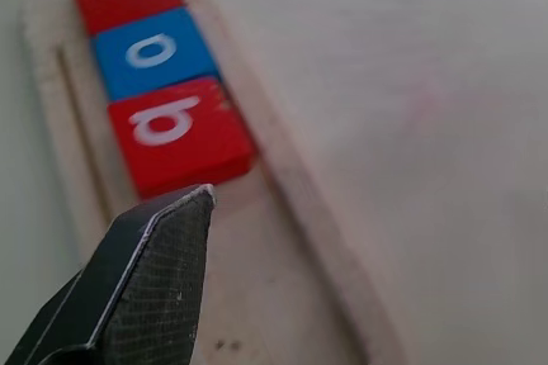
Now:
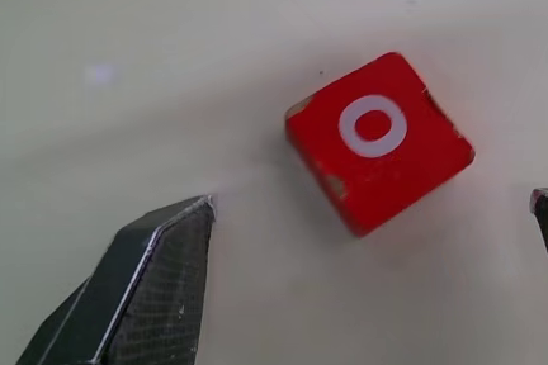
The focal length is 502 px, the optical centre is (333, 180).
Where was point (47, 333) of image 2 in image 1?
on the gripper
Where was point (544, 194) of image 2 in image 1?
on the gripper
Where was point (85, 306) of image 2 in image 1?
on the gripper
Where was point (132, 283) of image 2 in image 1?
on the gripper
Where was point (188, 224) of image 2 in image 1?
on the gripper
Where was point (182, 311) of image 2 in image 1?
on the gripper
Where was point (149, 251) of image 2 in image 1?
on the gripper
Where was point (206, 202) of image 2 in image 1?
on the gripper
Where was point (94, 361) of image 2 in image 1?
on the gripper
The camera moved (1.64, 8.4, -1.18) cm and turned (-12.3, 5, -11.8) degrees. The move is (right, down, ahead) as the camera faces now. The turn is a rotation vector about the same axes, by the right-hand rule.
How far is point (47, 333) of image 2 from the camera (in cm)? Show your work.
Match in image 1: it moves with the camera, so can't triangulate
Depth by eye ≈ 6.0 cm
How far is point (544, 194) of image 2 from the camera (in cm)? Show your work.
Match in image 1: it moves with the camera, so can't triangulate
Depth by eye ≈ 10.1 cm
